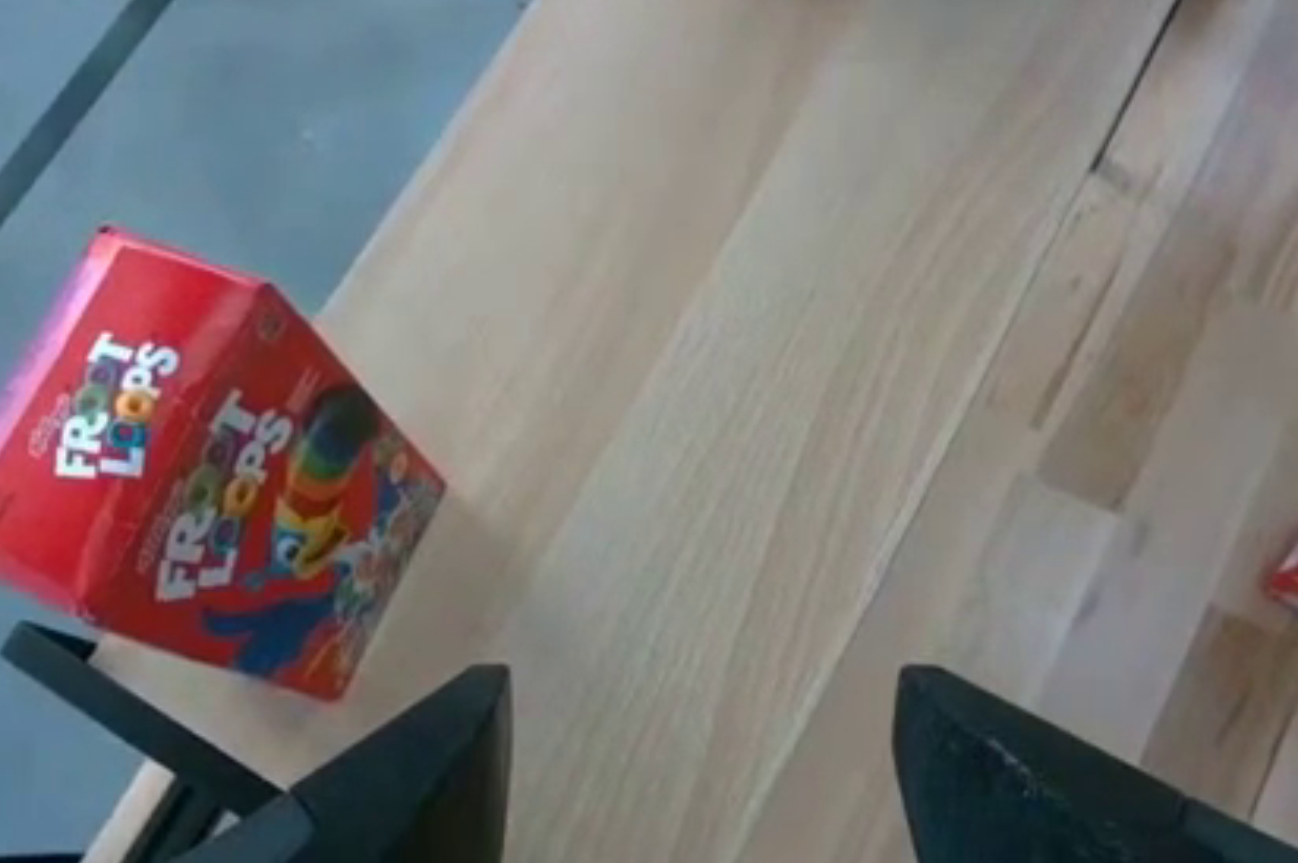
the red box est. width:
2.8 inches
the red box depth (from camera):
7.9 inches
